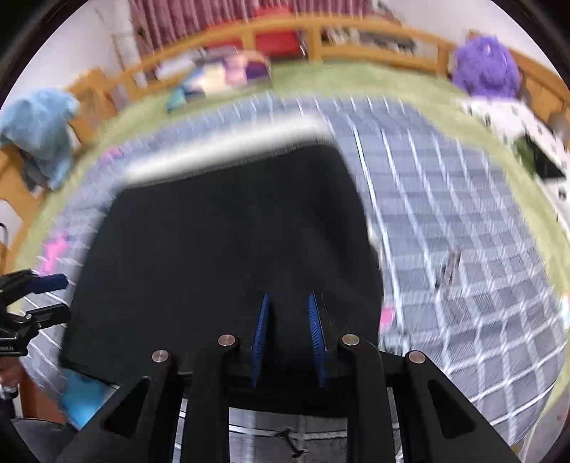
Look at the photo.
The surface at (379, 369) — depth? I need it in centimeters. Digits only.
5.9
Could you check which is nearer to the camera, the surface at (410, 197) or the surface at (241, 71)?
surface at (410, 197)
Of the surface at (209, 420) and the surface at (316, 418), which is a longer way from the camera?
surface at (316, 418)
Say which is nearer to the lens: the surface at (167, 243) or the surface at (266, 129).
surface at (167, 243)
How much is the distance from the surface at (167, 243) to the surface at (316, 418)? I need it in centimeters. Digits only.
20.6
